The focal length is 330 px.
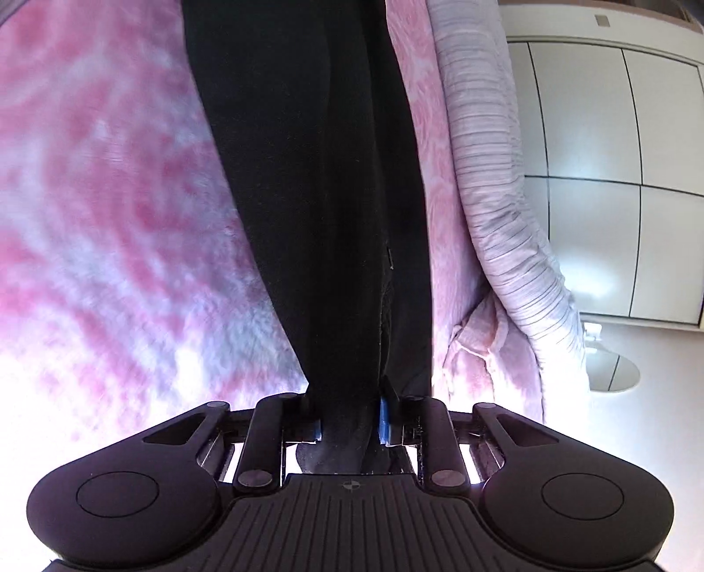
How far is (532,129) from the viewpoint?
150.0 cm

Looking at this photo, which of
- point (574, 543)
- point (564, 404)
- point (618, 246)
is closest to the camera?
point (574, 543)

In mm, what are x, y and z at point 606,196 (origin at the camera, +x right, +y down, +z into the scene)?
(1377, -603, 1344)

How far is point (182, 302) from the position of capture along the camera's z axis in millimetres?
157

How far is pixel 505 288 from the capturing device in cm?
62.7

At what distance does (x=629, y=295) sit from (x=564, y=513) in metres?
2.012

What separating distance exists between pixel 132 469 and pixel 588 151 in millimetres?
2068

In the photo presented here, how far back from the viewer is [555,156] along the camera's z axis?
4.798 feet

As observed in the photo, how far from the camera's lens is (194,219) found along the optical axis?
0.157 meters

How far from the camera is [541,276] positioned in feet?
1.961

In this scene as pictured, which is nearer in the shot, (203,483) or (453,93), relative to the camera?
(203,483)

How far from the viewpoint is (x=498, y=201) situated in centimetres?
57.6

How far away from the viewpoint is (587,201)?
1419mm

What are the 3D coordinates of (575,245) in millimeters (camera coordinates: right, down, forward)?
(1222, -339, 1517)

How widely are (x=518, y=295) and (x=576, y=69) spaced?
1.783m

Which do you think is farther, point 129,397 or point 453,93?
point 453,93

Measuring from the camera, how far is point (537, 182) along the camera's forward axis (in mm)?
1565

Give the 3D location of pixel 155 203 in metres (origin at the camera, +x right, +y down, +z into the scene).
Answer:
(-0.099, -0.051, 0.135)

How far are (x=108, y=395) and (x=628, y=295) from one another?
6.838 ft

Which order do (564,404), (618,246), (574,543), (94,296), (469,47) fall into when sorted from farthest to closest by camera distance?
(618,246) → (564,404) → (469,47) → (94,296) → (574,543)

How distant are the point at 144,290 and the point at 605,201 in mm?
1996

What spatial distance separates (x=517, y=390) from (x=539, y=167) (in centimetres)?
150.3

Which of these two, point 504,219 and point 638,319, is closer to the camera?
point 504,219
